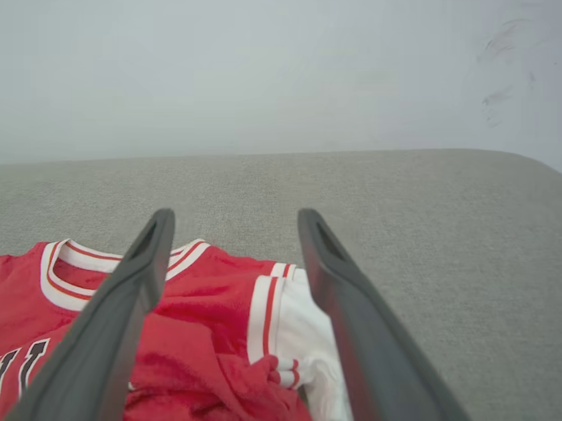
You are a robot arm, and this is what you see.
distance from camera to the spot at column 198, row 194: 36.0 cm
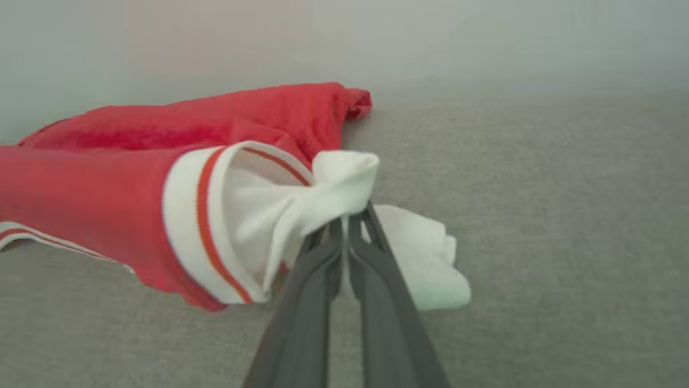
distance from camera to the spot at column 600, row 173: 17.0 cm
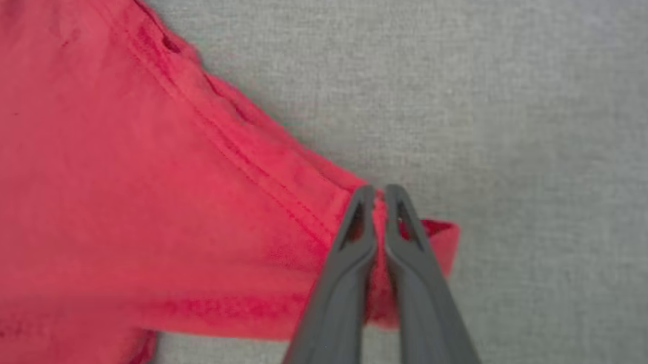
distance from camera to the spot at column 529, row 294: 13.1 cm
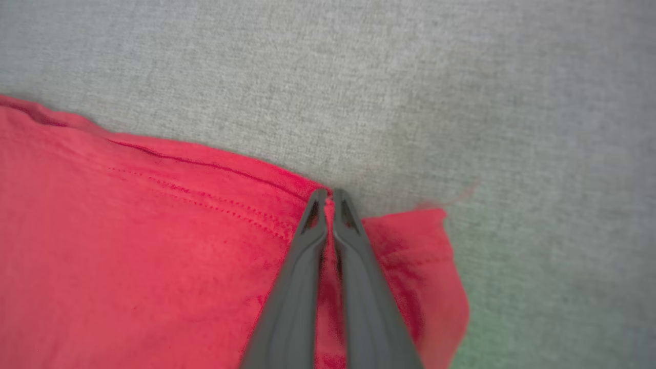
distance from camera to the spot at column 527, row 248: 8.4 cm
